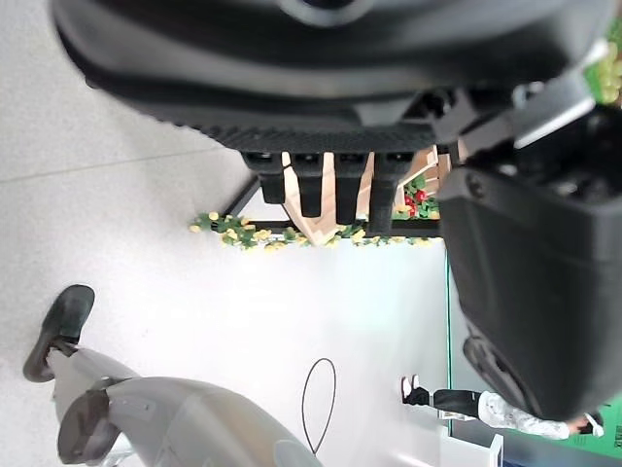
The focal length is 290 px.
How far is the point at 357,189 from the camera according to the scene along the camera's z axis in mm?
140

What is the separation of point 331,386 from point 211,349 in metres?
0.816

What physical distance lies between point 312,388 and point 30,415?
99.6 centimetres

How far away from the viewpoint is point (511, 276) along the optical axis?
0.063 m

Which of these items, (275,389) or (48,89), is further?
(275,389)

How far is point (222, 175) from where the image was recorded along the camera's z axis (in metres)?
0.924

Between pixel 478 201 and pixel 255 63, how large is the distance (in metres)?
0.050

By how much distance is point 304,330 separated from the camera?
131.0 cm

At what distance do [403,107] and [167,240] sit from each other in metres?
0.827

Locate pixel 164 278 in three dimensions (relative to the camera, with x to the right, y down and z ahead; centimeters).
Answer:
(-41.0, 9.0, 75.8)

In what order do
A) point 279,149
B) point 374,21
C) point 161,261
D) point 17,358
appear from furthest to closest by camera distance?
point 161,261 → point 17,358 → point 279,149 → point 374,21

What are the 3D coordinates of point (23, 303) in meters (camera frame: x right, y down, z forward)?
(-0.553, 0.109, 0.538)

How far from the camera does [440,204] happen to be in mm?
73

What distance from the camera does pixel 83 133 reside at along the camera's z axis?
61.0 centimetres

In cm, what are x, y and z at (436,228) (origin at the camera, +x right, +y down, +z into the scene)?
(22.1, -3.1, 58.1)

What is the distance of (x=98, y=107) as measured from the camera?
2.073 feet

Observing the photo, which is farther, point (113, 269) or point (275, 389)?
point (275, 389)

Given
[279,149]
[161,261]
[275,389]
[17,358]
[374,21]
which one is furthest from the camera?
[275,389]

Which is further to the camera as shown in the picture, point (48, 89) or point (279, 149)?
point (48, 89)

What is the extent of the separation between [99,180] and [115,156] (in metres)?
0.067

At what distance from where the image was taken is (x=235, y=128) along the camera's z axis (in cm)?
6.4

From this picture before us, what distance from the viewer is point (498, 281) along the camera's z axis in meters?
0.067

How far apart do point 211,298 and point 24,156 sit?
519mm
